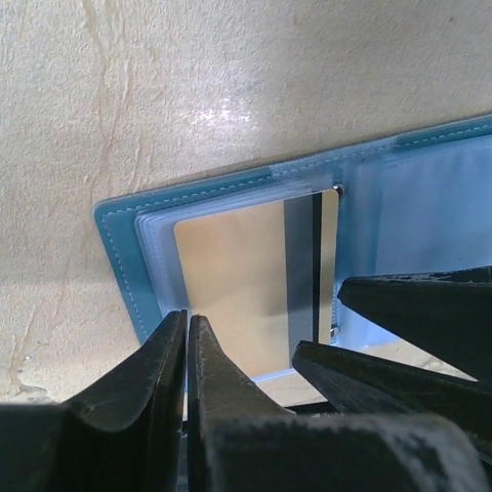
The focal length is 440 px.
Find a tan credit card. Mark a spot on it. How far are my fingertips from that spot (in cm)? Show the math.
Where the fingertips would meet: at (188, 322), depth ≈ 14.8 cm
Tan credit card: at (257, 308), depth ≈ 17.4 cm
Ahead = object depth − fingertip depth = 17.4 − 14.8 = 2.6 cm
Right of the fingertips ≈ 2.6 cm
Down from the fingertips ≈ -0.1 cm
Distance = √(ahead² + right² + down²) = √(2.6² + 2.6² + (-0.1)²) = 3.7 cm
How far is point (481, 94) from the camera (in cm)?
14.3
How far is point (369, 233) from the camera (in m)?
0.16
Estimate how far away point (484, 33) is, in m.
0.13
